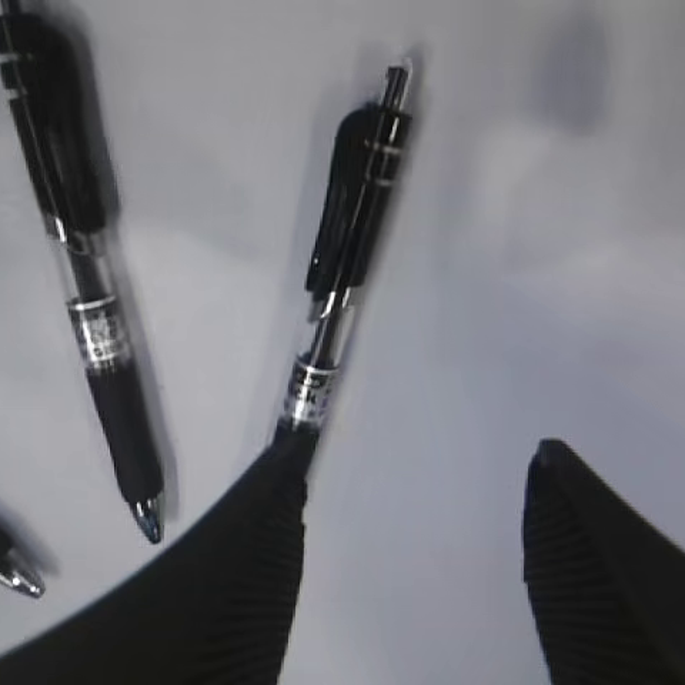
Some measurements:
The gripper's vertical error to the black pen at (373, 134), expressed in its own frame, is 4.4 cm up.
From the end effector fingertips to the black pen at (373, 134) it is 7.8 cm.
